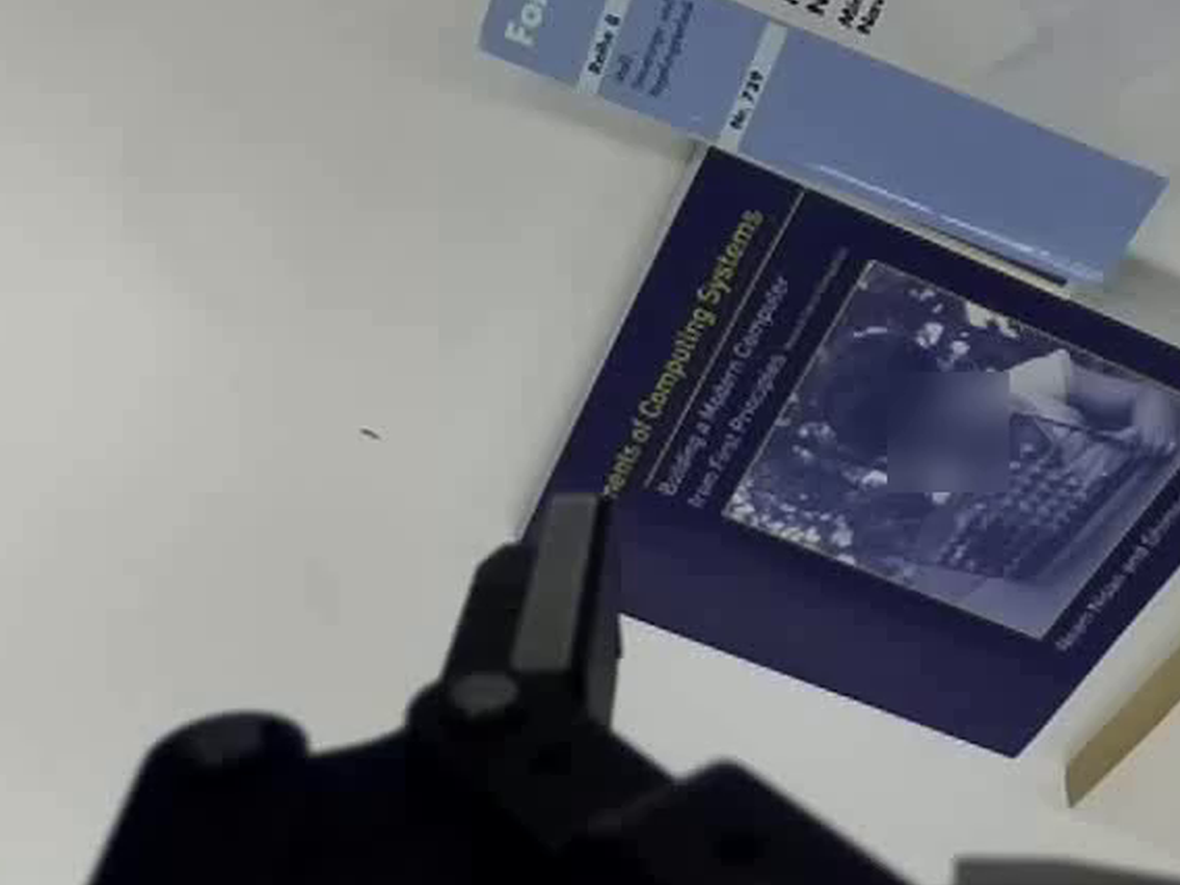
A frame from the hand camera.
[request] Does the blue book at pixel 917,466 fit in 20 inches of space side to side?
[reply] Yes.
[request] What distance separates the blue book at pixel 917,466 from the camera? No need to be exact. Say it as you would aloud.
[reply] Twenty inches.
